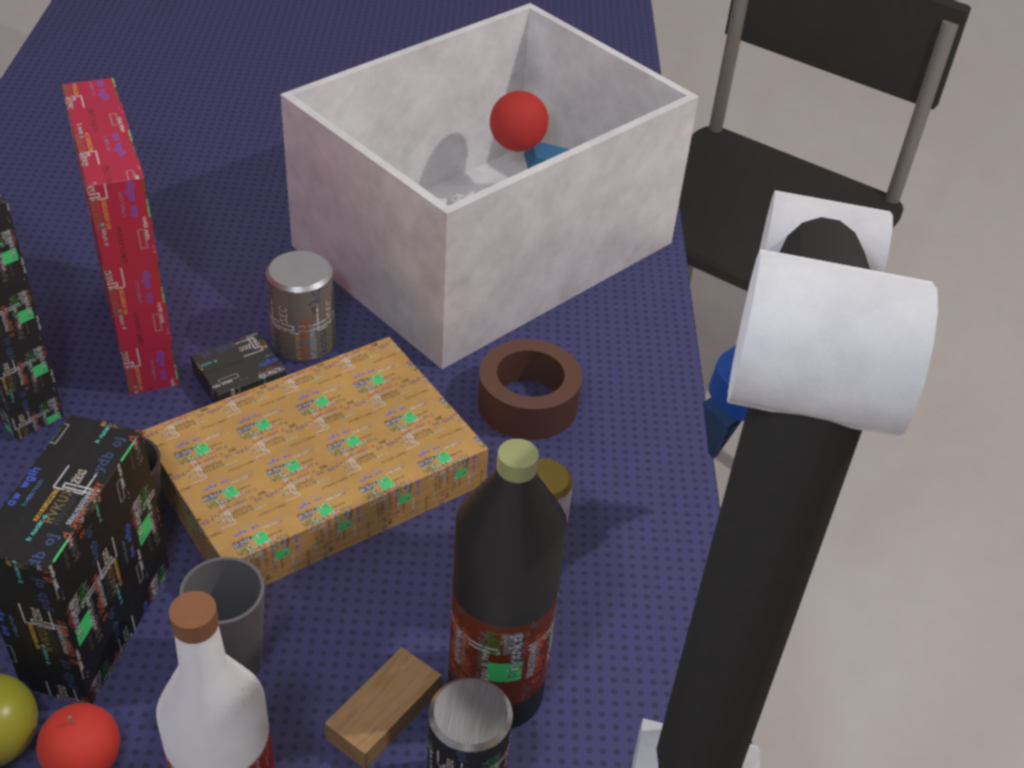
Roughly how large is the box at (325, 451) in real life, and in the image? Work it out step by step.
Real span ~ 29.7 cm
Edge pixels: (180, 518), (442, 398)
Apparent span = sqrt((442 - 180)**2 + (518 - 398)**2) = 288 px
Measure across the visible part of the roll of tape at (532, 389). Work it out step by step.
Real span ~ 11.1 cm
Edge pixels: (478, 386), (579, 392)
Apparent span = sqrt((579 - 478)**2 + (392 - 386)**2) = 101 px
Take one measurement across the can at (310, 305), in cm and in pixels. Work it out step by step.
Real span ~ 7.1 cm
Edge pixels: (269, 307), (333, 304)
Apparent span = sqrt((333 - 269)**2 + (307 - 304)**2) = 64 px
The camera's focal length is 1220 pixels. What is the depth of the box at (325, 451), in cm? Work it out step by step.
Depth = focal length * real span / apparent span = 1220 * 29.7 / 288 = 125.8 cm
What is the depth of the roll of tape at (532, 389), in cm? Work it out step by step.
Depth = focal length * real span / apparent span = 1220 * 11.1 / 101 = 134.1 cm
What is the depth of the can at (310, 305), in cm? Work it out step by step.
Depth = focal length * real span / apparent span = 1220 * 7.1 / 64 = 135.3 cm
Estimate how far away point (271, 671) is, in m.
1.113
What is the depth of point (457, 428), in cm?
127.6
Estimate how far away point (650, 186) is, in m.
1.519
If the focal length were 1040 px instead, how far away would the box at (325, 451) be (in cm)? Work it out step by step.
Depth = focal length * real span / apparent span = 1040 * 29.7 / 288 = 107.2 cm
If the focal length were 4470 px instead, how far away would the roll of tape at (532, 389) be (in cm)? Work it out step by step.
Depth = focal length * real span / apparent span = 4470 * 11.1 / 101 = 491.3 cm
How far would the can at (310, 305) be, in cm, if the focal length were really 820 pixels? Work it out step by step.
Depth = focal length * real span / apparent span = 820 * 7.1 / 64 = 91.0 cm
